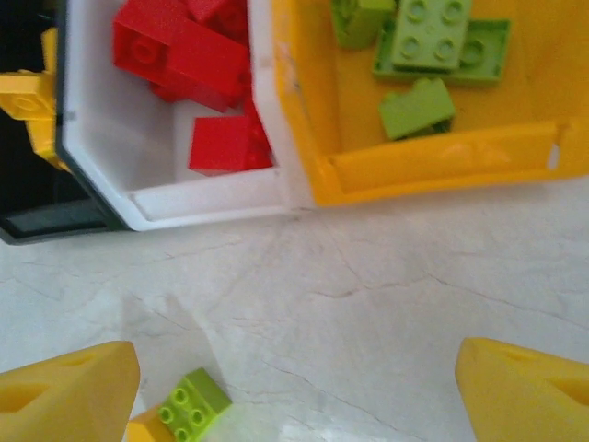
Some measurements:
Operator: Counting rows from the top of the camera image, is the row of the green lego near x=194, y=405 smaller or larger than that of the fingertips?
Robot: larger
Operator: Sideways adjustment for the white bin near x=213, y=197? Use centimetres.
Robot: left by 4.5 centimetres
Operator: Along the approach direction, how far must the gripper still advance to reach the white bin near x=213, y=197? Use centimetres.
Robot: about 11.7 centimetres
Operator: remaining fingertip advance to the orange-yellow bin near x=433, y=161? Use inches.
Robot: about 3.4 inches
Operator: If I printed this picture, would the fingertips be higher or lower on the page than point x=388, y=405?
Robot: higher
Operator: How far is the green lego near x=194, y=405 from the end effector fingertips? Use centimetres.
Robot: about 15.3 centimetres
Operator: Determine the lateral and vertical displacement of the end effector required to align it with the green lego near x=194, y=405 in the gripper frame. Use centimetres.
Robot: left by 5.9 centimetres; down by 11.9 centimetres
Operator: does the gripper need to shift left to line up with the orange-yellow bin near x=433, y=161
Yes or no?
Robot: no
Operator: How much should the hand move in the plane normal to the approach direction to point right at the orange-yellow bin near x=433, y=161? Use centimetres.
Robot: right by 6.1 centimetres; up by 2.6 centimetres
